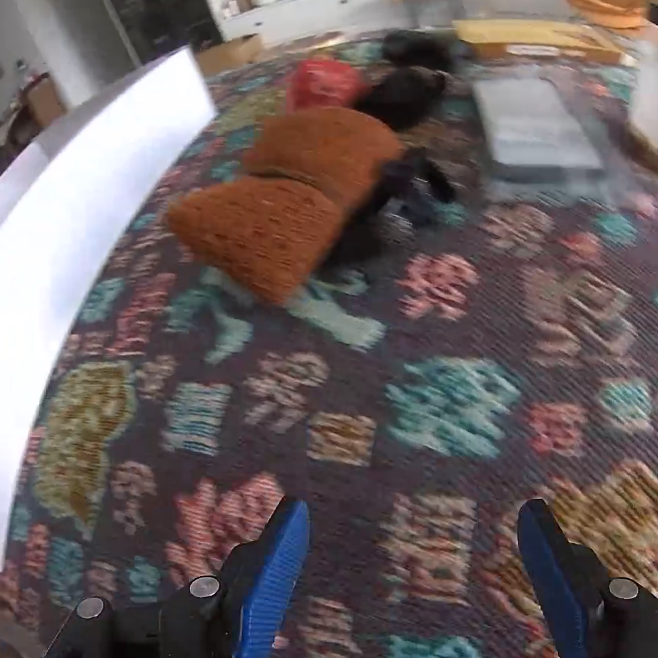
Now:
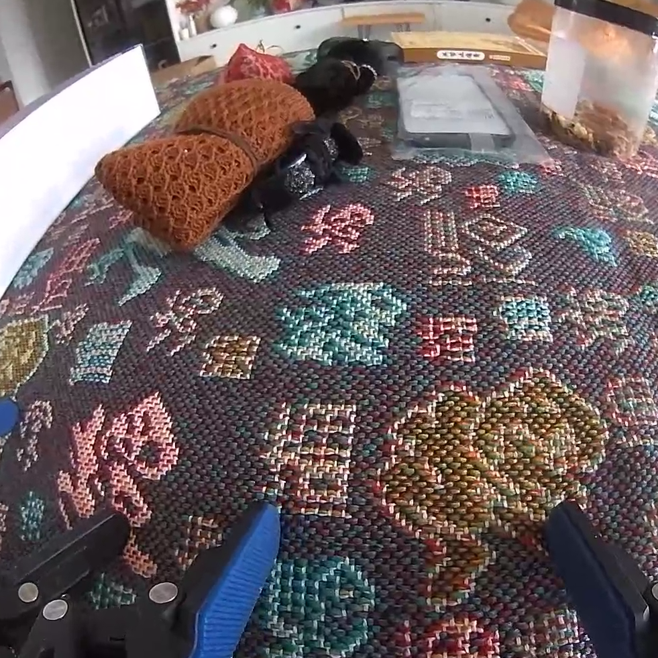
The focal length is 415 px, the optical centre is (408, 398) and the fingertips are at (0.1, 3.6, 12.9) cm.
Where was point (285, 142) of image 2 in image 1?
[373, 185]
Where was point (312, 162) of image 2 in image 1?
[406, 209]
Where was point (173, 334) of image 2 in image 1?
[278, 407]
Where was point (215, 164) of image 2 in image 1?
[301, 217]
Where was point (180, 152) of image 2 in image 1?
[262, 204]
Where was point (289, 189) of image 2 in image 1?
[382, 238]
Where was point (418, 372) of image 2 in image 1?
[528, 466]
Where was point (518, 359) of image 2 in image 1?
[619, 453]
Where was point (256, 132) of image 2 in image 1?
[341, 174]
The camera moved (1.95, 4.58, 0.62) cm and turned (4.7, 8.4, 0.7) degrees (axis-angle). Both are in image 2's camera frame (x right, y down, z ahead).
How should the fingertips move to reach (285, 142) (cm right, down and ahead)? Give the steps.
Match in image 1: (373, 185)
Lens distortion: too large to triangulate
Estimated depth ≈ 18.4 cm
Right of the camera ≈ -6.6 cm
Down from the camera ≈ -13.7 cm
From the fingertips = (right, down, depth) - fingertips = (-6.6, -13.7, 18.4) - (0.1, 3.6, 12.9) = (-6.7, -17.3, 5.5) cm
Between the fingers? no
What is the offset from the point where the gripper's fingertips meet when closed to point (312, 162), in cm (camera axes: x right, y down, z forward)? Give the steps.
Match in image 1: (406, 209)
Lens distortion: too large to triangulate
Estimated depth ≈ 18.5 cm
Right of the camera ≈ -5.0 cm
Down from the camera ≈ -12.2 cm
From the fingertips = (right, down, depth) - fingertips = (-5.0, -12.2, 18.5) - (0.1, 3.6, 12.9) = (-5.1, -15.8, 5.6) cm
Between the fingers? no
